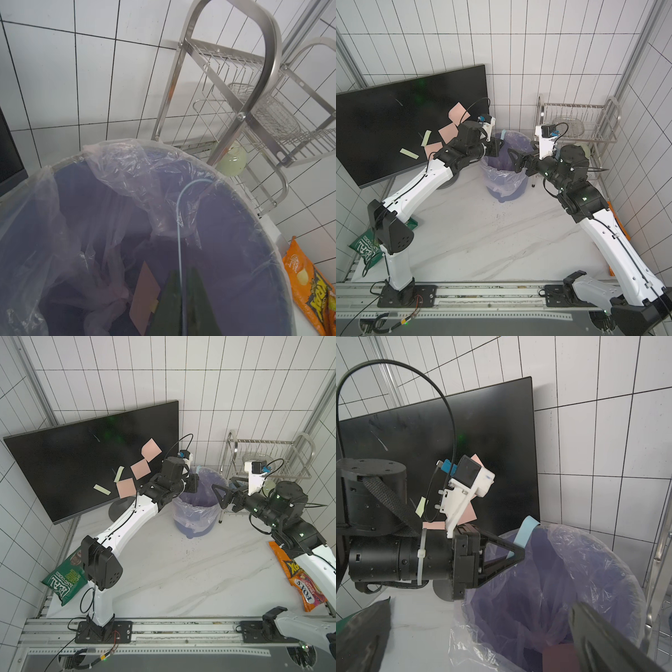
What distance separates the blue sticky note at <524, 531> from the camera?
23.0 cm
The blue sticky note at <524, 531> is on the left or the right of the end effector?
right
